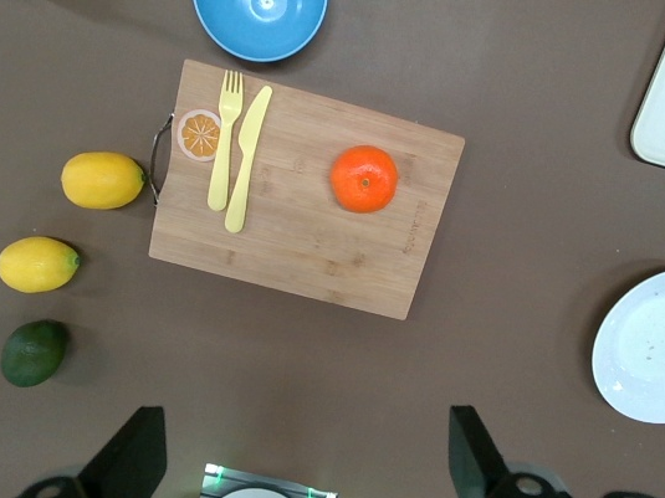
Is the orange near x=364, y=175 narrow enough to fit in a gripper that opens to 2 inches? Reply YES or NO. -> NO.
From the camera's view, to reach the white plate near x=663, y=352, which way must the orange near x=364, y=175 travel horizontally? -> Right.
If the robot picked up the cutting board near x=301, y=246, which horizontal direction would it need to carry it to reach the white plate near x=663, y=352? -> Right.
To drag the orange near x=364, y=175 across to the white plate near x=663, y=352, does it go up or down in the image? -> Down.
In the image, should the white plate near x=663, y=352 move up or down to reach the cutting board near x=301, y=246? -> Up.
